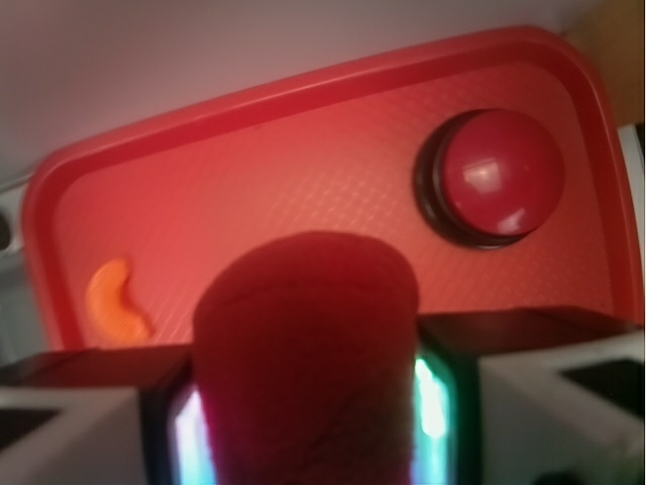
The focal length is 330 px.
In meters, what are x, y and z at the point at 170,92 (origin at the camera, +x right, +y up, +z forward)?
(-0.084, 0.096, 0.201)

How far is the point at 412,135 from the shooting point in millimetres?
218

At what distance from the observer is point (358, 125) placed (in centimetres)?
22.0

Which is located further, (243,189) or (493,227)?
(243,189)

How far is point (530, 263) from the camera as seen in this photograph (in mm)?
218

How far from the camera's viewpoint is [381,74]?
20.7 centimetres

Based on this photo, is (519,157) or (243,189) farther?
(243,189)

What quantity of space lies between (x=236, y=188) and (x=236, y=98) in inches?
2.27

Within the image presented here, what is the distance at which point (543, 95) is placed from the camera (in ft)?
0.698

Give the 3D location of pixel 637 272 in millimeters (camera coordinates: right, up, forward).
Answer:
(224, -17, 202)

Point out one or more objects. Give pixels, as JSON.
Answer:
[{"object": "dark-red toy fruit", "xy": [307, 348]}]

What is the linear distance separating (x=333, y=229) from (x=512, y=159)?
111 mm

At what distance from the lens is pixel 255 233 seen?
0.743 feet

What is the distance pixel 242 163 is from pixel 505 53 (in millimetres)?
187

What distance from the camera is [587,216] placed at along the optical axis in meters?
0.215

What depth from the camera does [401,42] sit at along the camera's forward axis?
198 millimetres

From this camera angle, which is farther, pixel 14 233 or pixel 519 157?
pixel 14 233

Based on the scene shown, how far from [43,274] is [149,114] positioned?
0.135 m
